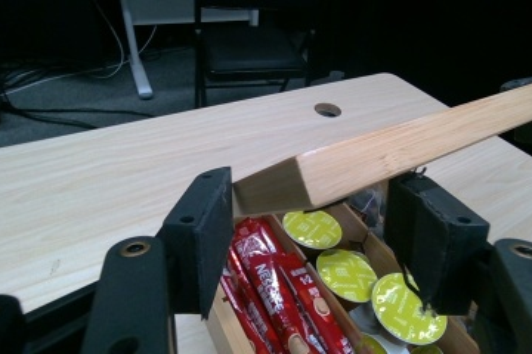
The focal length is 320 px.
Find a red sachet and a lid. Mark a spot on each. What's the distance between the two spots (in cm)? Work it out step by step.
Red sachet: at (315, 307), depth ≈ 23.0 cm
Lid: at (312, 227), depth ≈ 28.0 cm
Offset across the image ≈ 4.9 cm
Depth offset = 28.0 - 23.0 = 5.0 cm
Distance = √(offset across the image² + depth offset²) = √(4.9² + 5.0²) = 7.0 cm
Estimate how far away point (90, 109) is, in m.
1.569
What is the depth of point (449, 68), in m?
1.249
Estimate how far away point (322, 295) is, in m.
0.241
